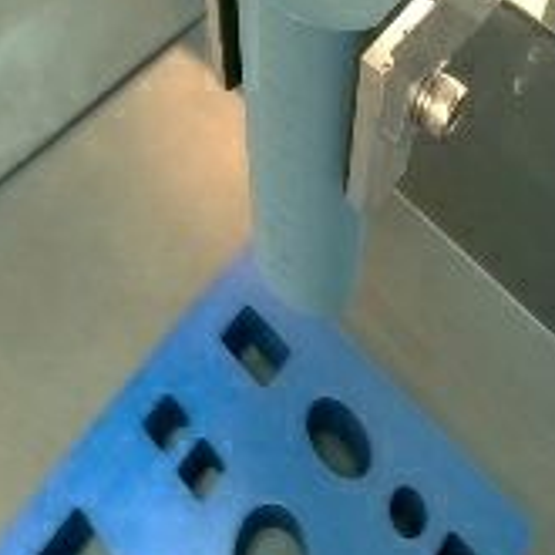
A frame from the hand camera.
the surface at [533, 193] depth estimate = 36.3 centimeters.
farther of the surface at [173, 492] and the surface at [28, 257] = The surface at [28, 257].
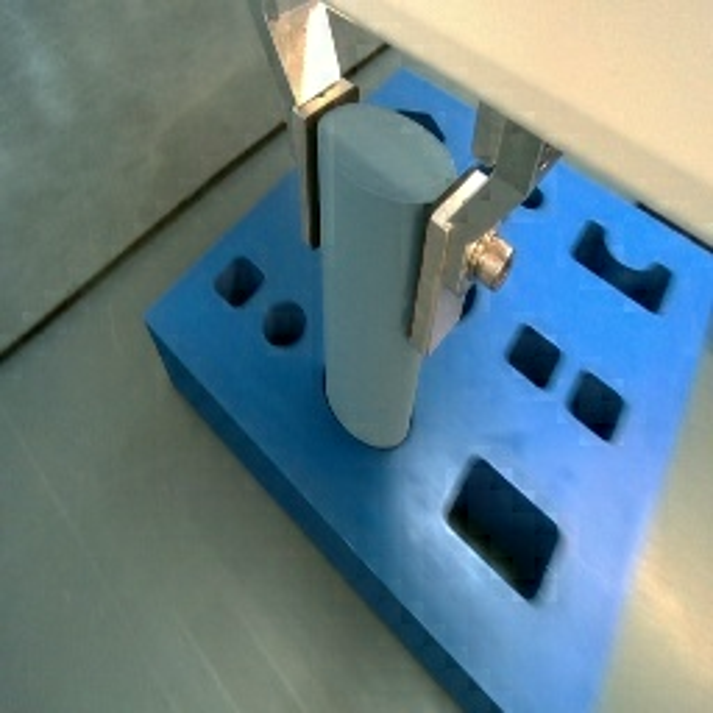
the surface at [616, 146] depth estimate = 6.4 centimeters.
farther of the surface at [569, 243] and the surface at [338, 391] = The surface at [569, 243].
